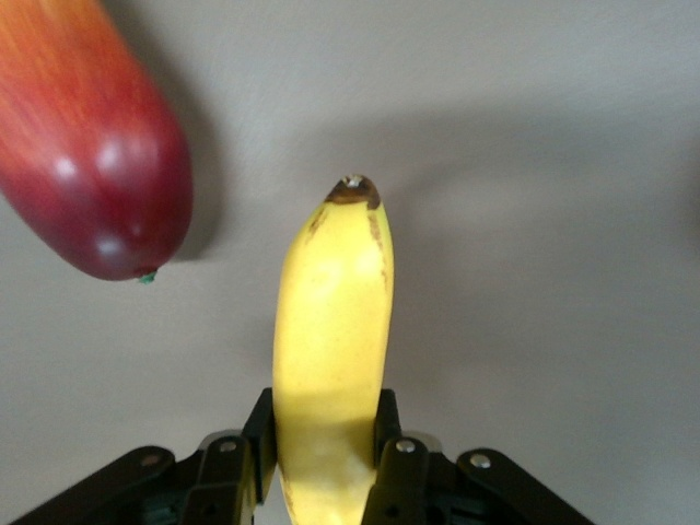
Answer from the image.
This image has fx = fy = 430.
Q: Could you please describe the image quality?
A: Slightly soft and grainy, with soft shadows.
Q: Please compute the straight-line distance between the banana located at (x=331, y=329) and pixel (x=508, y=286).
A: That's roughly 11.3cm.
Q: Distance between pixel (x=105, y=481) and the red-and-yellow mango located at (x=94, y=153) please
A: Approximately 10.2cm.
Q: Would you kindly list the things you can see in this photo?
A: I can see a banana, a red and orange mango-like fruit, black gripper fingers and a plain grey surface.
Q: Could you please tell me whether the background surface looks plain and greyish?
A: Yes, the background is a plain greyish surface.
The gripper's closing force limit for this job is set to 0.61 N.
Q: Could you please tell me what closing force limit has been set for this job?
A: The closing force limit is set to 0.61 N.
